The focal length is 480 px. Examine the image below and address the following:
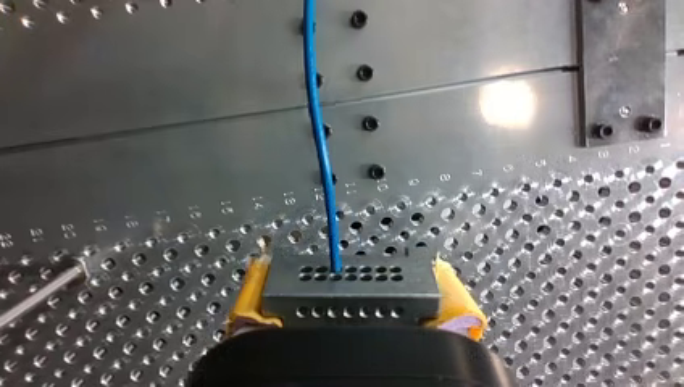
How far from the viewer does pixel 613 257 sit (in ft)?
1.06

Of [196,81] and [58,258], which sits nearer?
[196,81]

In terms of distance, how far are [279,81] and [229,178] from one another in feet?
0.22

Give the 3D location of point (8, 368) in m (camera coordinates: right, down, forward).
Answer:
(-0.224, 0.108, 0.324)

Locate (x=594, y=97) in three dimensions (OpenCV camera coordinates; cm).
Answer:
(15.2, -6.7, 29.6)

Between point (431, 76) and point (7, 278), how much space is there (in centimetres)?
29.7

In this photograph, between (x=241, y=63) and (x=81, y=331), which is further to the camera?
(x=81, y=331)

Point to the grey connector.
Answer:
(350, 286)

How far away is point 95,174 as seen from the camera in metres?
0.30

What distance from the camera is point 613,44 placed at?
0.29 m

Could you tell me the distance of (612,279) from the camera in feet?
1.07

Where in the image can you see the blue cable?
(321, 137)

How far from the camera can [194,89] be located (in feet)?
0.96

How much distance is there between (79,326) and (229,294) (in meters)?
0.10

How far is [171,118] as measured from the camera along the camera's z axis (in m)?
0.29

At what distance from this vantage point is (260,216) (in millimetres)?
309

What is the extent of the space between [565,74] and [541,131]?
1.41 inches

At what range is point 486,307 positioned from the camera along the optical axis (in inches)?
12.90
